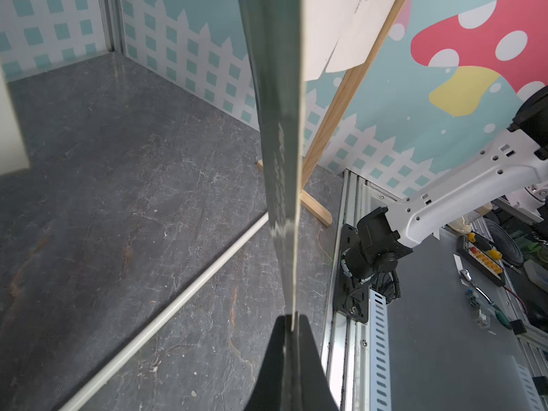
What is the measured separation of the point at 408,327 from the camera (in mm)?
443

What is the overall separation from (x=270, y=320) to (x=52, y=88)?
0.600 meters

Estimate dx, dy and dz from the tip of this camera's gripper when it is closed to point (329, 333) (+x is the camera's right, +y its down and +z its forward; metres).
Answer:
(0.089, 0.156, 0.295)

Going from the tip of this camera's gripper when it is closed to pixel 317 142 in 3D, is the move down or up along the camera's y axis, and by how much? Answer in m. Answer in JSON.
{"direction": "up", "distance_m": 0.161}

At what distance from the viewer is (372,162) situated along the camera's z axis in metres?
0.654

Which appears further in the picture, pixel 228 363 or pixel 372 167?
pixel 372 167

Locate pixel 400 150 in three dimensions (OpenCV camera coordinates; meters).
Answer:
(0.351, -0.142, 0.606)

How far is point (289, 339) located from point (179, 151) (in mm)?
499

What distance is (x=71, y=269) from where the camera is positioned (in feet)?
1.073

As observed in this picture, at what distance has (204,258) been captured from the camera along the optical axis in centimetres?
39.4

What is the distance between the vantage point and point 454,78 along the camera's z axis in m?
0.466

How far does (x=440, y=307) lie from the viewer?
0.501 meters

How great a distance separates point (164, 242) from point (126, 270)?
2.38 inches

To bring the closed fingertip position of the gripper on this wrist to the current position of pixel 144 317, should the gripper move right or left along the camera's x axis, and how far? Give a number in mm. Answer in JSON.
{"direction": "left", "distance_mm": 178}

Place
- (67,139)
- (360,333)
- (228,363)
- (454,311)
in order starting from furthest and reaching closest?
(454,311) > (67,139) > (360,333) > (228,363)

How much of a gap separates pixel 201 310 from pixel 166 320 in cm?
4.9

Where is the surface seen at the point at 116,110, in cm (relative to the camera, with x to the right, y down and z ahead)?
(-33.6, -19.2, 51.4)

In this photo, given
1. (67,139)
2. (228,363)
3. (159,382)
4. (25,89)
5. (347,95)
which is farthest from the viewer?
(25,89)

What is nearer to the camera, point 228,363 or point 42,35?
point 228,363

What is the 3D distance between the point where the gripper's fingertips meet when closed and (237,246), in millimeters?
314

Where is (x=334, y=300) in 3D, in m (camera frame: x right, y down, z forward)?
(0.114, 0.165, 0.425)

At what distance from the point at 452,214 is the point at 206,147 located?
0.494 m

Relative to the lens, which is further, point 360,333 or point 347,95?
point 360,333

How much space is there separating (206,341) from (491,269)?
2.517ft

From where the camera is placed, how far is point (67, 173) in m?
0.398

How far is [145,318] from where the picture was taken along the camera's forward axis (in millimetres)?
322

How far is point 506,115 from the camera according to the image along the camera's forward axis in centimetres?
48.1
